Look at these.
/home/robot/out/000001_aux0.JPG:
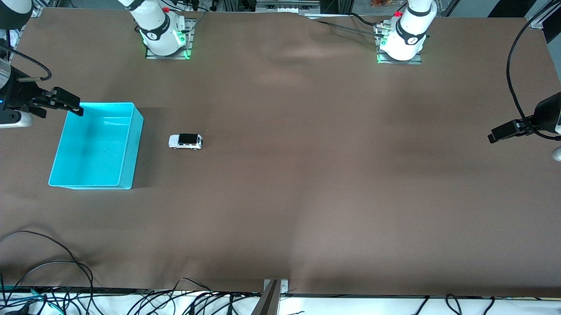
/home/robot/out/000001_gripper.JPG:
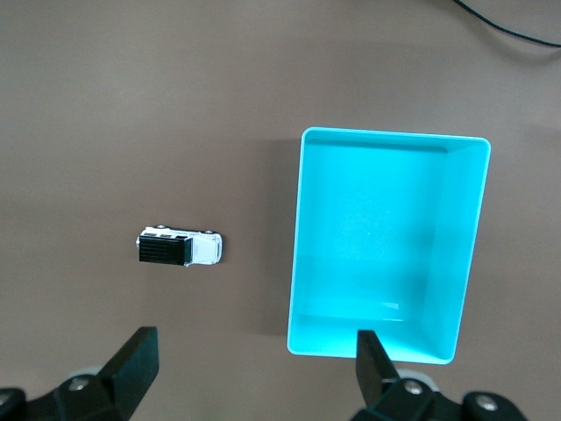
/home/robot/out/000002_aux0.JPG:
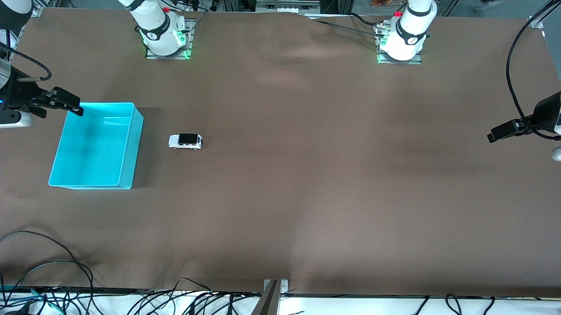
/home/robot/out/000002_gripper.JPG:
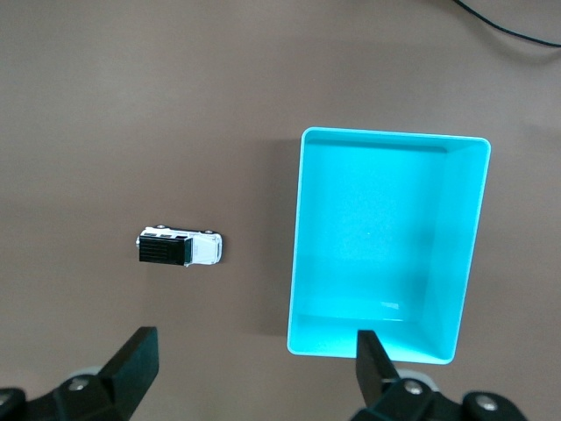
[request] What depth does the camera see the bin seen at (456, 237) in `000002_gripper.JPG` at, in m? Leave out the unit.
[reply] 0.492
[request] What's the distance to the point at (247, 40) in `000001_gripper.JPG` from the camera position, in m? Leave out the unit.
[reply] 0.505
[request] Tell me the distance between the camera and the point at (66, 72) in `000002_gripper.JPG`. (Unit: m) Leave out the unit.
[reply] 0.520
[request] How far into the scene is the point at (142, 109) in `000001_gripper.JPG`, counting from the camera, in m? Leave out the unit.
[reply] 0.527
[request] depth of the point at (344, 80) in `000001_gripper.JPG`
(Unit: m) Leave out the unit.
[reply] 0.512
